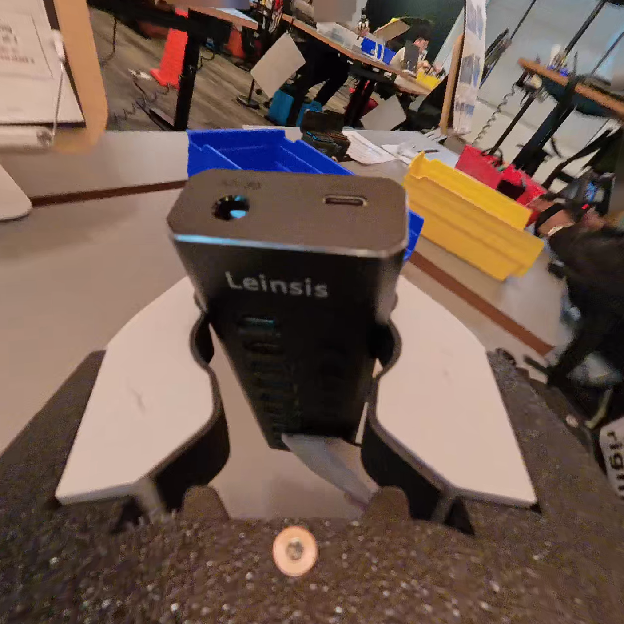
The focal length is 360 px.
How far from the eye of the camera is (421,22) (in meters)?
3.116

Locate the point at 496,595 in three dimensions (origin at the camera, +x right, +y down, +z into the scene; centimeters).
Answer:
(2.3, 3.5, 4.7)

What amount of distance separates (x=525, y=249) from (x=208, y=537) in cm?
75.2

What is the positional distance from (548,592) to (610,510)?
0.021 meters

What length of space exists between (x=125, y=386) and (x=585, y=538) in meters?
0.087

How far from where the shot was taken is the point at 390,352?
99mm

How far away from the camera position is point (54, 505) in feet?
0.186

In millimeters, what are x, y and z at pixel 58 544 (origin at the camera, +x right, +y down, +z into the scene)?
(-38, 34, 52)

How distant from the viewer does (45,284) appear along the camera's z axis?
0.317 m

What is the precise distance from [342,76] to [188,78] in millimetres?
1922

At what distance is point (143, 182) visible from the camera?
1.633 feet

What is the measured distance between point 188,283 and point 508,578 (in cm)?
10.4

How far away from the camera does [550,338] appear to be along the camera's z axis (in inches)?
24.75

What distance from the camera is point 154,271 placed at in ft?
1.257

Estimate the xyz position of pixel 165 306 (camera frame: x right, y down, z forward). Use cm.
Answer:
(-4.3, -0.2, 10.3)

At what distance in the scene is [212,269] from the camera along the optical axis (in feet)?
0.279

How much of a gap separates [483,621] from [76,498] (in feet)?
0.201

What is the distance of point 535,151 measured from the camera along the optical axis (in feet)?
8.155
